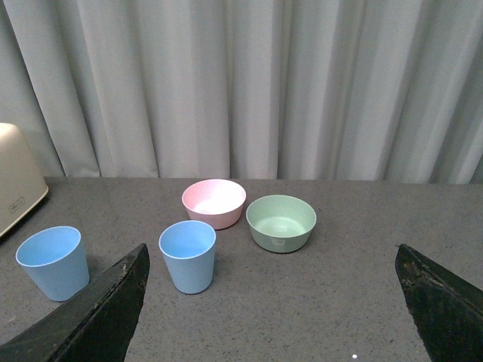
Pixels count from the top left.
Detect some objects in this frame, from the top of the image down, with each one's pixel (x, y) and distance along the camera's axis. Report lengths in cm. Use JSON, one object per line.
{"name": "gray curtain", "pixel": [324, 90], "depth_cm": 61.1}
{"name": "beige plastic appliance", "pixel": [23, 185], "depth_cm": 56.2}
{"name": "pink bowl", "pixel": [216, 203], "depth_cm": 61.5}
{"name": "green bowl", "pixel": [278, 223], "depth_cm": 55.9}
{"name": "blue cup", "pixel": [187, 248], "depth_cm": 45.4}
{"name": "blue cup", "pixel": [54, 258], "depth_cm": 42.2}

